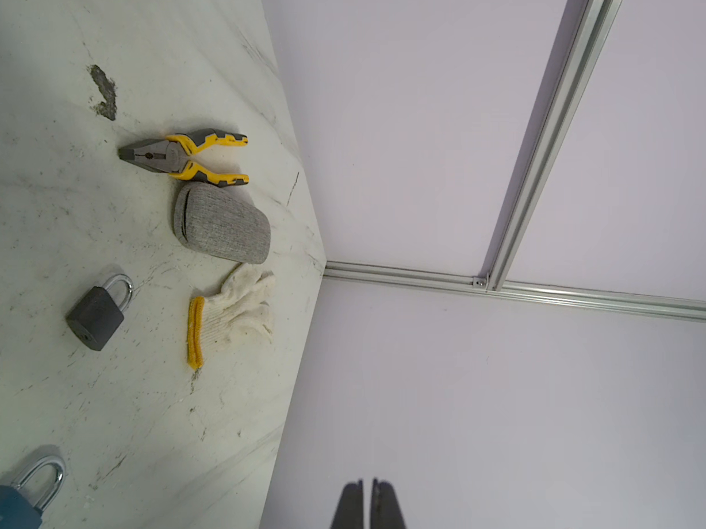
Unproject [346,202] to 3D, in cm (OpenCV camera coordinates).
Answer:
(-1.0, -11.1, 76.5)

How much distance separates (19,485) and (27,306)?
99mm

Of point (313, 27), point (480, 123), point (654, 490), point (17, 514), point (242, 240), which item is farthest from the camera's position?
point (654, 490)

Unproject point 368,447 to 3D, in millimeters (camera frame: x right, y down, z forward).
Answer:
(32, 334, 738)

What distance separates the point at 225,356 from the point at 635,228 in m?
0.69

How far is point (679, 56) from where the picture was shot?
17.38 inches

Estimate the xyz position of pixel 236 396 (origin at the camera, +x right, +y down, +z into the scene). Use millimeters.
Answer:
(-151, 162, 504)

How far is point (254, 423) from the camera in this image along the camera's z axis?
1.888ft

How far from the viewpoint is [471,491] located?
0.68m

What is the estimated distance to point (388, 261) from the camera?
0.90 meters

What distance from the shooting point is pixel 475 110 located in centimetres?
56.2

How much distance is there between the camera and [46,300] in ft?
0.80

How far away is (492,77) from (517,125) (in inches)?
3.26

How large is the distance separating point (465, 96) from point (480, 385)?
516mm

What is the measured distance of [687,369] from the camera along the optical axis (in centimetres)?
74.1

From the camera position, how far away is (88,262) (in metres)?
0.27

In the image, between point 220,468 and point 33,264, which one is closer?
point 33,264

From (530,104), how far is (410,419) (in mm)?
557

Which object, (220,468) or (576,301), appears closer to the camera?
(220,468)

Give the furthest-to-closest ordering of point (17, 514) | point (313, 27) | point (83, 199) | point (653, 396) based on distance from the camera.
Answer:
point (653, 396) → point (313, 27) → point (83, 199) → point (17, 514)

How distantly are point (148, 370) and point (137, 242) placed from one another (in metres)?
0.10

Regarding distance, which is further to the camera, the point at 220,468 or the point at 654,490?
the point at 654,490

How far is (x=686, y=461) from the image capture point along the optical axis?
659mm
